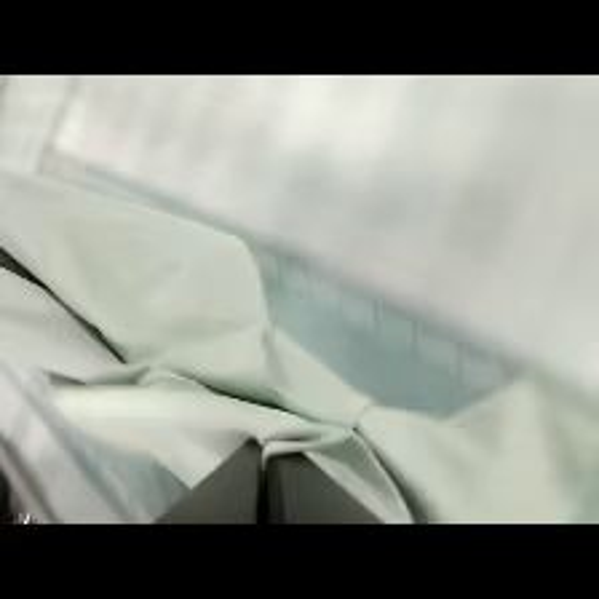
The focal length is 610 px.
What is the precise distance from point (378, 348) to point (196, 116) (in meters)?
0.34

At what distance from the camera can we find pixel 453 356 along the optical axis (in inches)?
15.10

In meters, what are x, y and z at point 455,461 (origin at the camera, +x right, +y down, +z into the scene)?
(0.118, 0.077, 0.368)

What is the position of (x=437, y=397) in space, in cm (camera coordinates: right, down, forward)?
(11.2, 4.0, 38.7)

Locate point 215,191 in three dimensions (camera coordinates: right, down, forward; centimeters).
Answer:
(-4.2, -13.5, 57.9)

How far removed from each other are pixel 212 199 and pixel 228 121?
0.08m

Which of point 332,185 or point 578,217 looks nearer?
point 578,217

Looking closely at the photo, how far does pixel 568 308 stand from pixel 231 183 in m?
0.33

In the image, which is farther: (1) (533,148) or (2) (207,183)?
(2) (207,183)

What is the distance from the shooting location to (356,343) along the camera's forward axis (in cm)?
43.6

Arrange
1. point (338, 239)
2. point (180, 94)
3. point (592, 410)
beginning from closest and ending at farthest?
point (592, 410) → point (338, 239) → point (180, 94)

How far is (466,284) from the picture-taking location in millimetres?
382

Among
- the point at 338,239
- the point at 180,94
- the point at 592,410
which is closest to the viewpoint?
the point at 592,410

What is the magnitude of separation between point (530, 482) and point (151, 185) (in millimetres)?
474

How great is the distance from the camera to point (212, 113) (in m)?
0.61

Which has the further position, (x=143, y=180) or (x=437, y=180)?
(x=143, y=180)

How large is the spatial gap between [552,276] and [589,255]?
0.071 ft

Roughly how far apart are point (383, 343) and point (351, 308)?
3.9 centimetres

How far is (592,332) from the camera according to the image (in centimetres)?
32.8

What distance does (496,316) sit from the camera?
367 mm

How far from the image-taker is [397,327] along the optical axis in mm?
415

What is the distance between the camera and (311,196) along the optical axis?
0.49 meters

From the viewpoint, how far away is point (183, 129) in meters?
0.64
